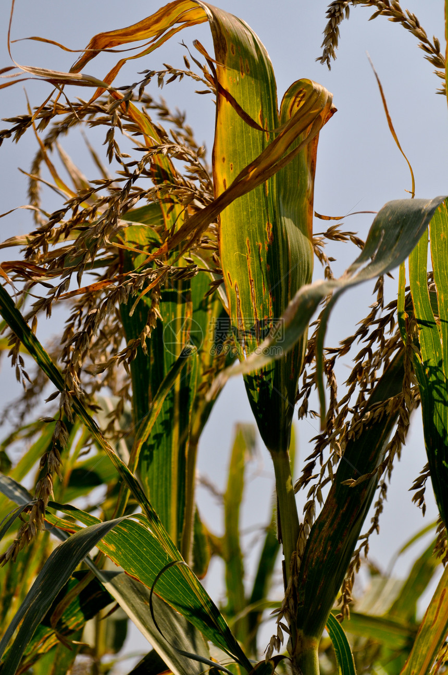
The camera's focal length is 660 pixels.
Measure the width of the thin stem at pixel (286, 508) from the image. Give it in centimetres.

about 1.6 cm

